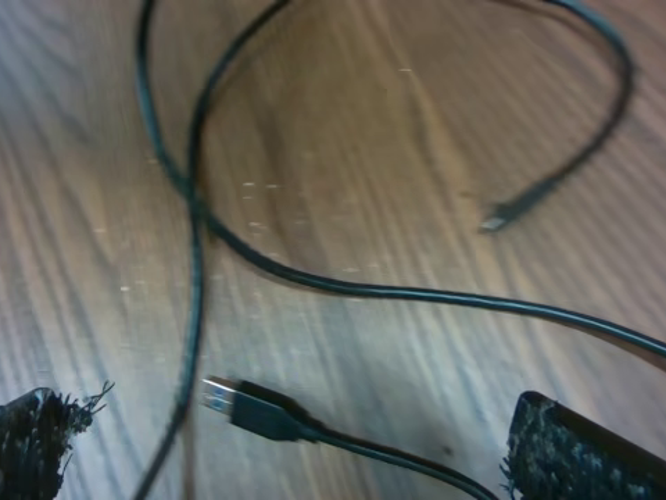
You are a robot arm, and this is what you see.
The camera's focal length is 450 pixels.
I'd like the distance from the camera to pixel x=169, y=335.
Answer:
0.187 m
Q: distance between pixel x=237, y=111 and pixel x=169, y=335?
Answer:
0.113 m
I want to know how far pixel x=319, y=240 is from the camera.
Answer:
0.197 m
distance camera pixel x=418, y=425
Answer:
0.172 m
Report the depth value at pixel x=237, y=111.
Answer:
0.221 m
I'm checking: pixel x=250, y=234 further than 0.09 m from the camera?
Answer:
Yes
